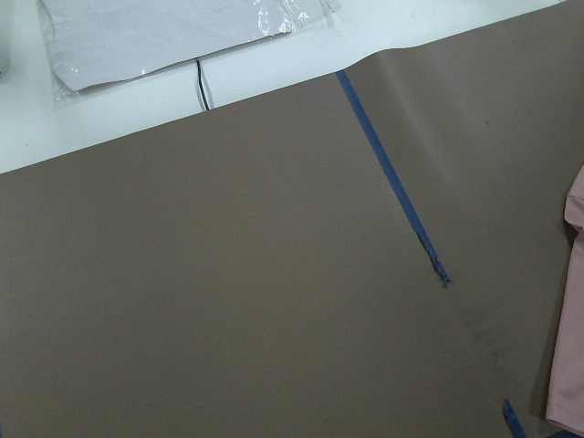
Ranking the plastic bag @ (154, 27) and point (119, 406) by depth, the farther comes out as the plastic bag @ (154, 27).
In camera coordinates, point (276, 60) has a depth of 59 centimeters.
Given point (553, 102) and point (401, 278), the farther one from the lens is point (553, 102).
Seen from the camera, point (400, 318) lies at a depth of 38 centimeters.
